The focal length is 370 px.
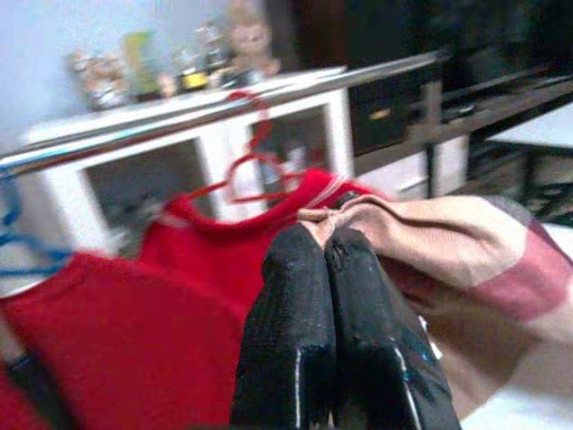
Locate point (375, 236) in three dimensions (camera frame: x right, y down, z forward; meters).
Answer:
(0.024, 0.006, 0.102)

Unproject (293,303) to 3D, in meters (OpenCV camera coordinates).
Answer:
(0.000, 0.015, 0.063)

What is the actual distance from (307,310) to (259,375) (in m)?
0.013

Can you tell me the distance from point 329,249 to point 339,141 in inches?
35.23

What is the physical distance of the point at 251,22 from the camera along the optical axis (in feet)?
3.357

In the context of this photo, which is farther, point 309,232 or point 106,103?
point 106,103

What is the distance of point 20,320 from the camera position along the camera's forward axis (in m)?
0.327

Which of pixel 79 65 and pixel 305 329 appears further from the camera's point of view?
pixel 79 65

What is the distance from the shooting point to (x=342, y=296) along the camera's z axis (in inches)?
2.69

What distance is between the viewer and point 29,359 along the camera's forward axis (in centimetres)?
34.4

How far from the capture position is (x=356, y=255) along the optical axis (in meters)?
0.077

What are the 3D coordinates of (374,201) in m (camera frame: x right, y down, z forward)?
(0.025, -0.004, 0.109)

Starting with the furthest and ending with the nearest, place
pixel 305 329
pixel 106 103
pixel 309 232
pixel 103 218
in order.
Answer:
pixel 106 103, pixel 103 218, pixel 309 232, pixel 305 329

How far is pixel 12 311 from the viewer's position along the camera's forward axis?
32.5cm

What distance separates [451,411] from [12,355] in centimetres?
41.3

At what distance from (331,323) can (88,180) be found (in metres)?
0.744

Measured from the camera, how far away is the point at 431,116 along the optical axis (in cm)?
81.9

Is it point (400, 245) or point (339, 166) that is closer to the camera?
point (400, 245)

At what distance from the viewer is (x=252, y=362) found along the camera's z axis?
0.061 metres

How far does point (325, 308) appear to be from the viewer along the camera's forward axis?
2.51 inches

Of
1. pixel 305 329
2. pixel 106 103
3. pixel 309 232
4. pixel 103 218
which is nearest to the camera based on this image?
pixel 305 329

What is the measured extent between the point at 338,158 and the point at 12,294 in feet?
2.536
